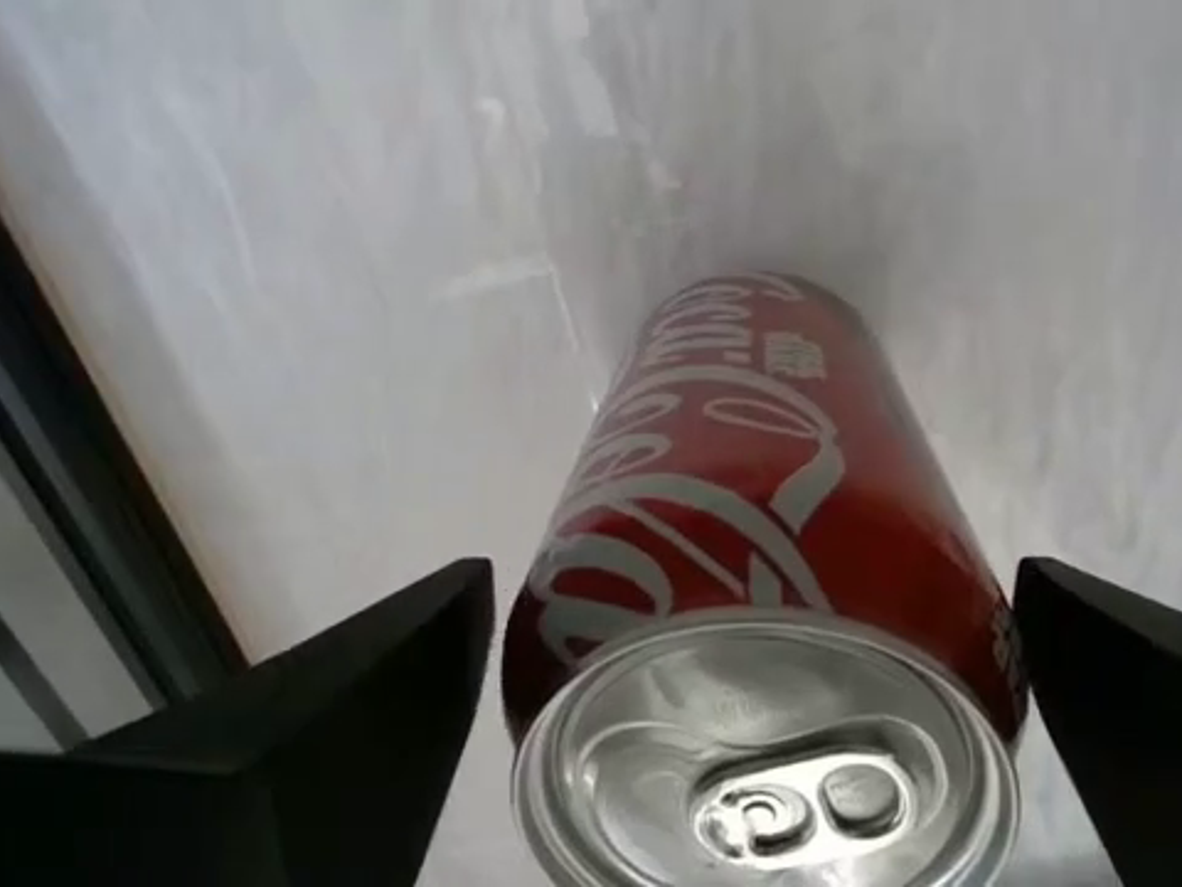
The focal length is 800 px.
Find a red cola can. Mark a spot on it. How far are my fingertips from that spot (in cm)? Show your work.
Where the fingertips would meet: pixel (746, 591), depth ≈ 11.0 cm
Red cola can: pixel (767, 686), depth ≈ 8.1 cm
Forward = object depth − fingertip depth = 8.1 − 11.0 = -2.9 cm
Right of the fingertips ≈ 0.0 cm
Down from the fingertips ≈ 0.5 cm
Straight-line distance = √(forward² + right² + down²) = √((-2.9)² + 0.0² + 0.5²) = 2.9 cm
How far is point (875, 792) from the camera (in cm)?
8.5
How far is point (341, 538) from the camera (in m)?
0.22
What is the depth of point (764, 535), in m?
0.09
